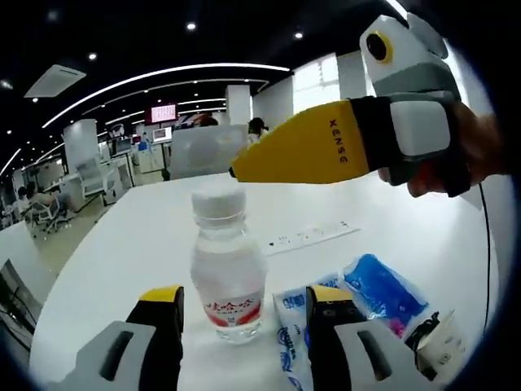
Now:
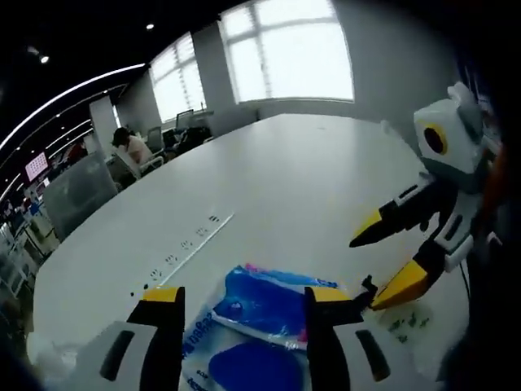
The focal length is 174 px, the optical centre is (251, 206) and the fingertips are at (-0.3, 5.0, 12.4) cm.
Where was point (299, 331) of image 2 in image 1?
[393, 317]
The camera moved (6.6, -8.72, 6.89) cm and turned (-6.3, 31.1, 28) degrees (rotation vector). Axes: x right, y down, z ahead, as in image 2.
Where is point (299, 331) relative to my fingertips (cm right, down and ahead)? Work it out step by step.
Same point in image 1: (393, 317)
Lens distortion: too large to triangulate
Depth by eye ≈ 14.4 cm
Right of the camera ≈ 5.1 cm
Down from the camera ≈ 13.2 cm
Offset = (right, down, depth) - fingertips = (5.1, 13.2, 14.4) - (-0.3, 5.0, 12.4) = (5.4, 8.2, 2.0) cm
If I closed now, would that point be between the fingertips? no
